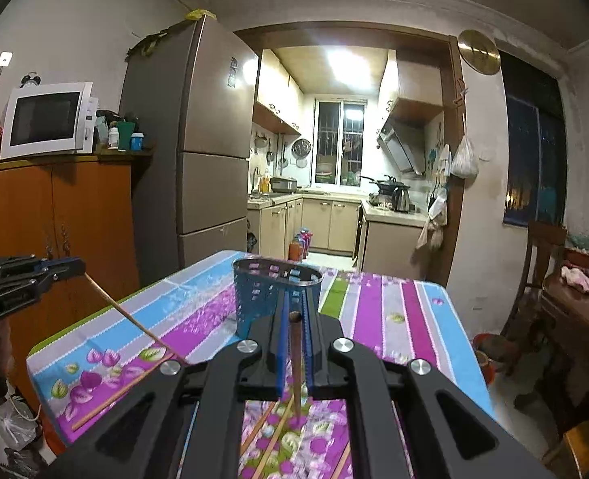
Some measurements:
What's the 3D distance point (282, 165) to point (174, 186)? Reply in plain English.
The actual distance between point (282, 165) and point (174, 186) is close to 9.3 ft.
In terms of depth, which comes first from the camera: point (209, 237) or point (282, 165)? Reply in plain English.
In the depth comparison of point (209, 237) and point (282, 165), the closer one is point (209, 237).
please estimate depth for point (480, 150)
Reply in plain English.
Point (480, 150) appears at a camera distance of 3.8 ft.
